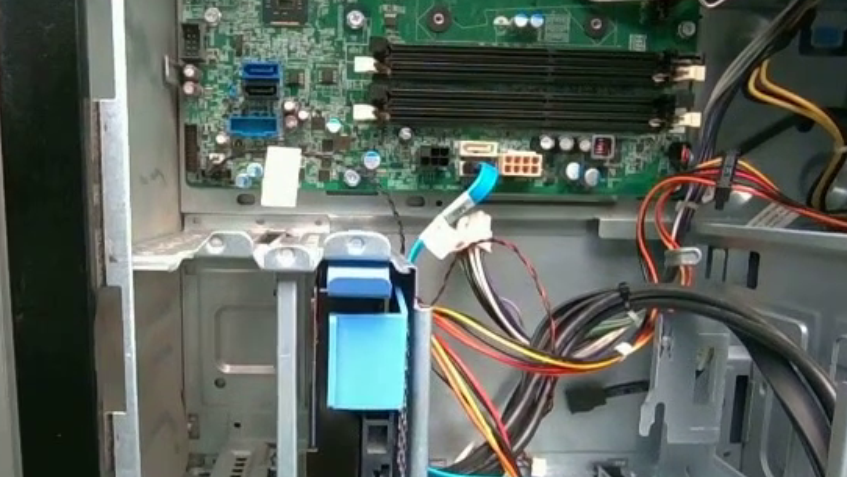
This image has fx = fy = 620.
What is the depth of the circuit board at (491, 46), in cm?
28.8
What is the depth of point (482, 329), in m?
0.25
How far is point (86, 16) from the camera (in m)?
0.14
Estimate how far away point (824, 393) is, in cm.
20.5
